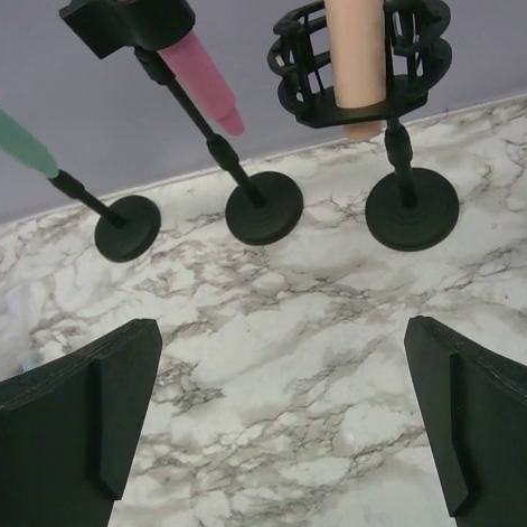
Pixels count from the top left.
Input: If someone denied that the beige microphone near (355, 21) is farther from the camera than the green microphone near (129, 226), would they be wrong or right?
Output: Right.
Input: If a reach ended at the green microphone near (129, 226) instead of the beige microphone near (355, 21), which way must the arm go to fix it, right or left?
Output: Right.
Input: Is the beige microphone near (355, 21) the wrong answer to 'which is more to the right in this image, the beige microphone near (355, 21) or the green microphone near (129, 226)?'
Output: No.
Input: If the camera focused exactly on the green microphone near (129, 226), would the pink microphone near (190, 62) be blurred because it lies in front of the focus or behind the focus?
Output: In front of the focus.
